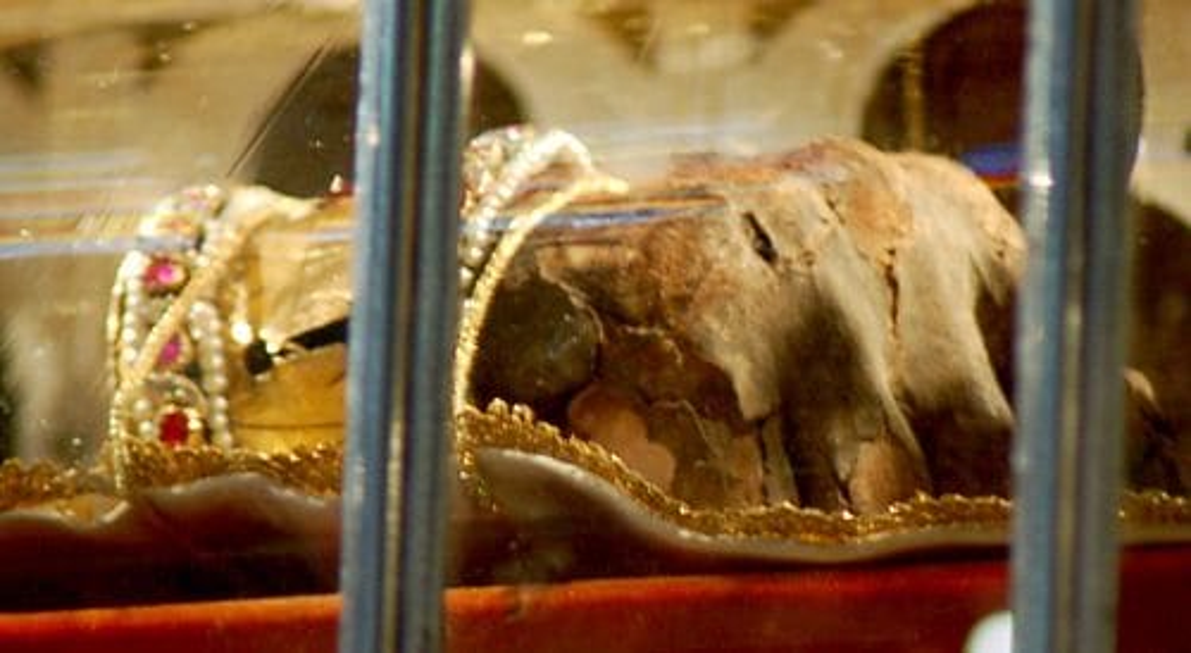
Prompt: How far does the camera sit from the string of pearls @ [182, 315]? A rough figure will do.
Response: 51 cm

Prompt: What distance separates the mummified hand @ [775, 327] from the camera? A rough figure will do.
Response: 50 cm

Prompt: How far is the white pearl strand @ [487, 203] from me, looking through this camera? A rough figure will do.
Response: 50 cm

